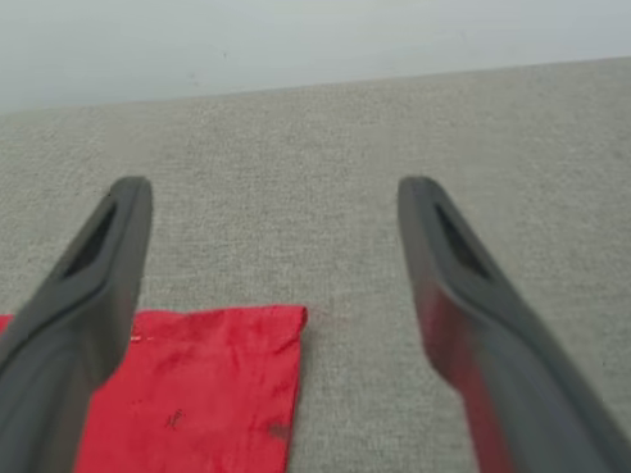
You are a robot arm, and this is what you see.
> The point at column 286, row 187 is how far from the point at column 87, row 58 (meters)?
0.383 m.
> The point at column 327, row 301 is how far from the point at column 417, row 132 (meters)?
0.150 m.
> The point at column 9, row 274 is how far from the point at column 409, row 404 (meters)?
0.206 m.
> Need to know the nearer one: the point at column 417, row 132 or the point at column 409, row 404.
The point at column 409, row 404.
